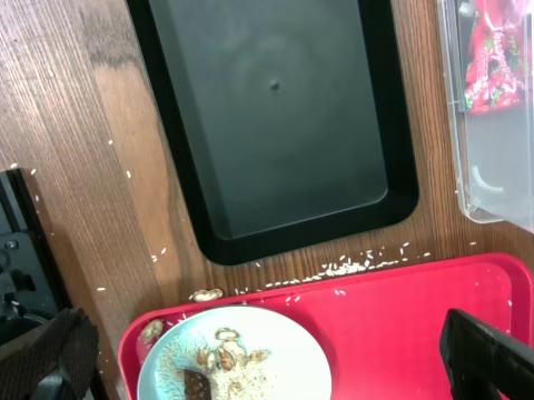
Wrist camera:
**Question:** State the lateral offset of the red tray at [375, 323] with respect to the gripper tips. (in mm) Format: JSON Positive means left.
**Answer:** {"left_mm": -107}

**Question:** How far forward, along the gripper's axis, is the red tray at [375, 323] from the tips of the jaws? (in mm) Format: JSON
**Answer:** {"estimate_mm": 202}

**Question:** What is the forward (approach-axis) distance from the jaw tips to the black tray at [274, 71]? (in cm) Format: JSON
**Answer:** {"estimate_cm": 25.5}

